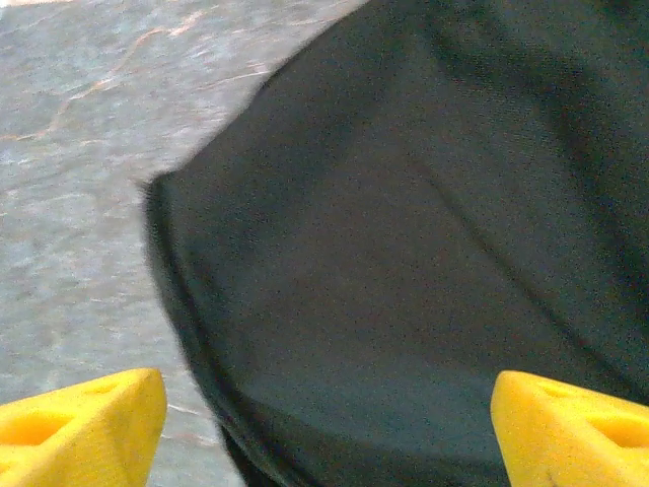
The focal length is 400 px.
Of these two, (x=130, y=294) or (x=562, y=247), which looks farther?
(x=130, y=294)

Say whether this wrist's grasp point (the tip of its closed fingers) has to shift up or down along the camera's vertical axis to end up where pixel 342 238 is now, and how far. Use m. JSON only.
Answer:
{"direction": "up", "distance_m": 0.036}

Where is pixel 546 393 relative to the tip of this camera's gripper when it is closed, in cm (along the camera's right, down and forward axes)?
(4.3, -0.5, -1.6)

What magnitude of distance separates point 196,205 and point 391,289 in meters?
0.099

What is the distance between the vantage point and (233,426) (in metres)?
0.182

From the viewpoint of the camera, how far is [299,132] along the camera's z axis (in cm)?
18.0

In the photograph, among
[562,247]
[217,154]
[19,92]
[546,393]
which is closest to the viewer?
[546,393]

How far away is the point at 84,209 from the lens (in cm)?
36.8

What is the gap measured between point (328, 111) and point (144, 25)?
344 millimetres

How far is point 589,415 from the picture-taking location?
0.230 feet

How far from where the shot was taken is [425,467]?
0.173 m

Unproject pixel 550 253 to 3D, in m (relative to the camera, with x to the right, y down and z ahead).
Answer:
(0.093, 0.005, 0.165)

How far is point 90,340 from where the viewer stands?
0.329 meters

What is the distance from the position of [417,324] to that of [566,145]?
0.100 meters

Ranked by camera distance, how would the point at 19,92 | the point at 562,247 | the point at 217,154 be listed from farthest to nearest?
the point at 19,92 → the point at 217,154 → the point at 562,247

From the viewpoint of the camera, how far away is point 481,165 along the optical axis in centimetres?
17.4

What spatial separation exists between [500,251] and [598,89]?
3.14 inches

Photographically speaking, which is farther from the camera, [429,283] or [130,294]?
[130,294]

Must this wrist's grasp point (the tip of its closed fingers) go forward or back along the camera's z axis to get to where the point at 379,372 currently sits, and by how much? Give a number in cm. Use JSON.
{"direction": "forward", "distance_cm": 8.8}

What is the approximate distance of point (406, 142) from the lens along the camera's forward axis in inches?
7.02

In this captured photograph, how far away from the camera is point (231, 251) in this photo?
188mm

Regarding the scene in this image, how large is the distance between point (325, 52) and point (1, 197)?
39.8 centimetres

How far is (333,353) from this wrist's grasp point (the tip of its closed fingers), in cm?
9.4

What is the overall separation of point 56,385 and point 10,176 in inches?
8.92

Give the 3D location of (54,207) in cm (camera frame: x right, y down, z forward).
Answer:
(-26.5, -3.1, 37.9)

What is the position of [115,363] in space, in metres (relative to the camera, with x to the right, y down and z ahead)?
(-0.173, 0.100, 0.318)

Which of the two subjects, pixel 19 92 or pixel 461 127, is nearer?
pixel 461 127
